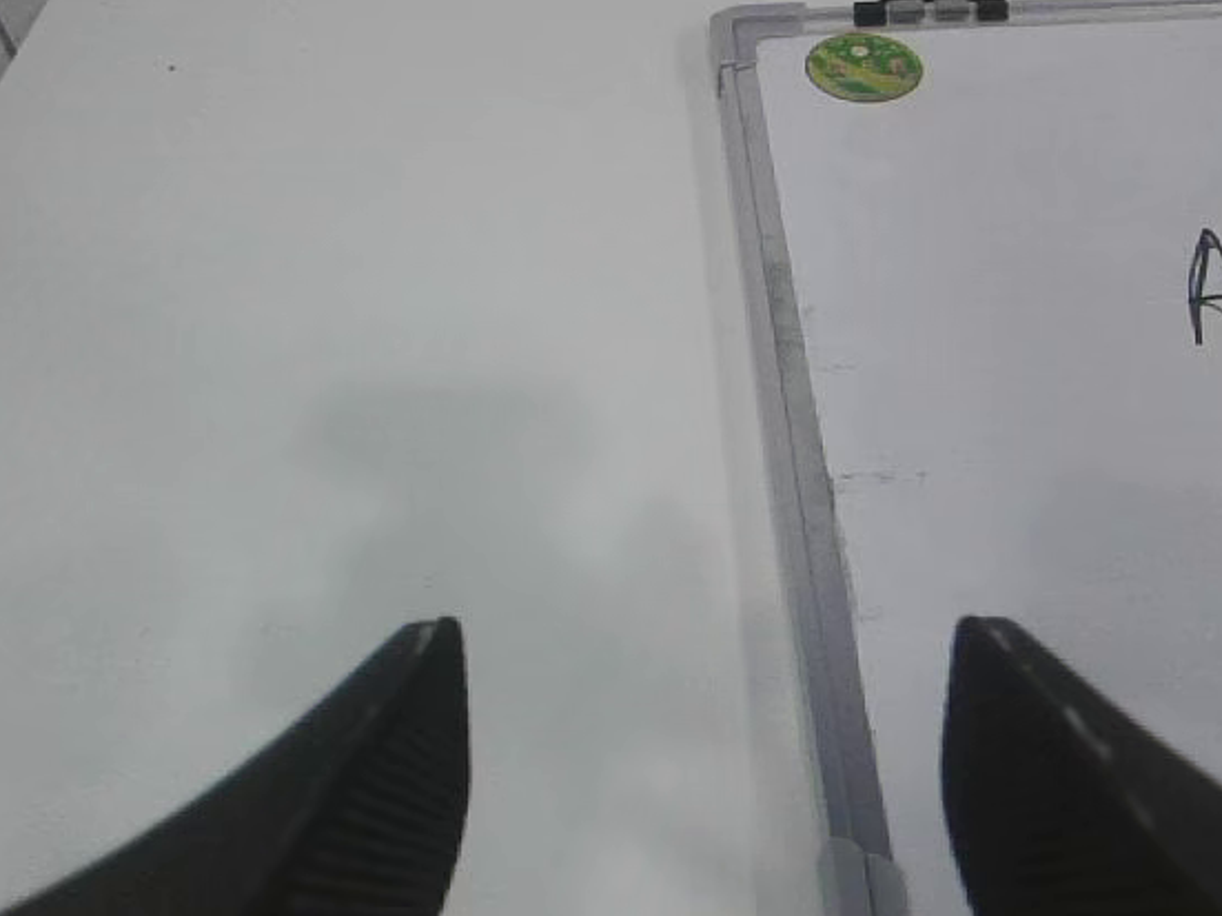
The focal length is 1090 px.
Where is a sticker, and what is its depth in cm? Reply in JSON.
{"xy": [854, 67], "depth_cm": 50.4}
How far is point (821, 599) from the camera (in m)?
0.338
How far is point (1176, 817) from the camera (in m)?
0.079
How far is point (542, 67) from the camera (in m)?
0.515
